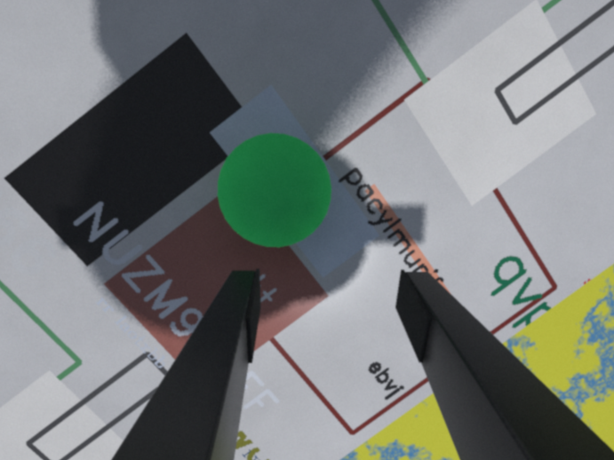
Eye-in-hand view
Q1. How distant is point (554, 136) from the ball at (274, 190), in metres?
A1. Between the ball at (274, 190) and point (554, 136), the distance is 0.128 meters.

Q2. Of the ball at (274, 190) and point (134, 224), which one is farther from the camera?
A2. Of point (134, 224) and the ball at (274, 190), the one sitting further away is point (134, 224).

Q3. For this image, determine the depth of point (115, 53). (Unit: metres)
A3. Point (115, 53) is at a depth of 0.133 meters.

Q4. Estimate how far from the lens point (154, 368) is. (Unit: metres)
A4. The estimated depth of point (154, 368) from the camera is 0.156 meters.

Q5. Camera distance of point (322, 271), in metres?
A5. Measured from the camera, point (322, 271) is 0.155 meters away.

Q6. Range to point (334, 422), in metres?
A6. Point (334, 422) is at a depth of 0.168 meters.

